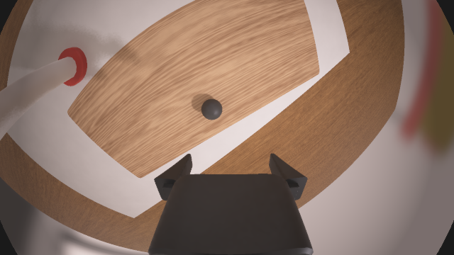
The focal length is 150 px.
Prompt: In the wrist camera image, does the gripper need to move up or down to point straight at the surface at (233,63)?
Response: Up, as the camera sees it.

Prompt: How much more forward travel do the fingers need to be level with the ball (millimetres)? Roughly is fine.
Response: Approximately 177 mm.

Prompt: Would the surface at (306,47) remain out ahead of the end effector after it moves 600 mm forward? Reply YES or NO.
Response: NO

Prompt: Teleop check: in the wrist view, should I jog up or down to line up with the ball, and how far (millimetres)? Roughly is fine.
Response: Nudge it 8 mm up.

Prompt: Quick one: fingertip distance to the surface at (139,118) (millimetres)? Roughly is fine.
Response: I'd put it at 282 mm.

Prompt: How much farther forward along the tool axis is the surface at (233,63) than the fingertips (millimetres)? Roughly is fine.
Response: About 221 mm along the axis.

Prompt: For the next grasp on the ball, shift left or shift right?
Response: Looks like left.

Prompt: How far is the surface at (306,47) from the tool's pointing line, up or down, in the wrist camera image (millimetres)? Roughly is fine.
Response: Looks like 171 mm up.

